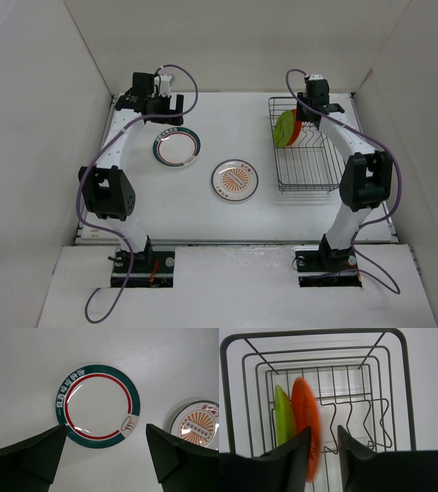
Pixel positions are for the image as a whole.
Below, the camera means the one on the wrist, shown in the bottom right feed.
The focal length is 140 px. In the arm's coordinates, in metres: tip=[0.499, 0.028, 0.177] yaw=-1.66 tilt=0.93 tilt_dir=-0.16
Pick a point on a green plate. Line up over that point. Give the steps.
Green plate: at (284, 416)
Spot straight below the gripper: (321, 423)
Error right in the picture ≈ -0.045 m
Error up in the picture ≈ 0.013 m
Picture right, in the arm's axes = (cos(yaw), sin(yaw)) = (cos(-1.66), sin(-1.66)) = (-0.089, -0.996)
Picture up, in the arm's axes = (-sin(yaw), cos(yaw)) = (0.996, -0.089)
Move = error right × picture right + error up × picture up = -0.045 × (-0.089, -0.996) + 0.013 × (0.996, -0.089) = (0.017, 0.044) m
New position = tip + move = (0.499, 0.028) + (0.017, 0.044) = (0.516, 0.072) m
Distance to move = √(0.017² + 0.044²) = 0.047 m
Lined up already (within 0.02 m)? 0.047 ≥ 0.02, so no
